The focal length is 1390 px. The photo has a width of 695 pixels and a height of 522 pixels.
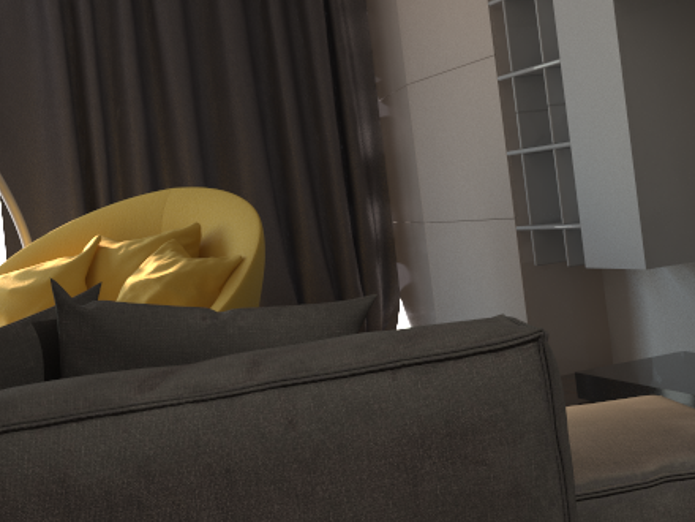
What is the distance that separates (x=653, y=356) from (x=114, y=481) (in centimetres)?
416

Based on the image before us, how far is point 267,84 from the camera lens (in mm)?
7868

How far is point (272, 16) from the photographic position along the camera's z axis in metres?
7.73

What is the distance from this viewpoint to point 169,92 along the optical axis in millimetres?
7564

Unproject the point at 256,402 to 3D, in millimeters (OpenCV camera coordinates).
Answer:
(-111, 178, 1818)

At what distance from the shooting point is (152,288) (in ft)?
17.9

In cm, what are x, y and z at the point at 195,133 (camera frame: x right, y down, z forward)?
(-79, -68, 760)

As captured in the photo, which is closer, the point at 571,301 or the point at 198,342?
the point at 198,342

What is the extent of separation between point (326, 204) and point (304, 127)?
1.49ft

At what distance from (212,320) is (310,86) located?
5875 millimetres

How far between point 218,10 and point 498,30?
226cm

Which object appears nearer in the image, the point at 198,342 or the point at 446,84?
the point at 198,342

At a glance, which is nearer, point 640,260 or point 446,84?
point 640,260

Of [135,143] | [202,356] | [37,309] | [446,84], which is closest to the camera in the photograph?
[202,356]

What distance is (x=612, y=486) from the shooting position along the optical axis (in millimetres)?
2186

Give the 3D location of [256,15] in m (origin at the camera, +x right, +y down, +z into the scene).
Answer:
(-0.49, -1.36, 7.84)

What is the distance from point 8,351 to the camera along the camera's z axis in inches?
84.2

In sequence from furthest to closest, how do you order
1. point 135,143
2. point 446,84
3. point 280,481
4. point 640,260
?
1. point 135,143
2. point 446,84
3. point 640,260
4. point 280,481

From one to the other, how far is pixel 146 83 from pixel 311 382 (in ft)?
19.6

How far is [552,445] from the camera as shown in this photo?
6.11 feet

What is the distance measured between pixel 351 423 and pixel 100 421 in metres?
0.31

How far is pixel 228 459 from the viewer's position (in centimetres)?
179

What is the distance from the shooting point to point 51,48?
24.0ft
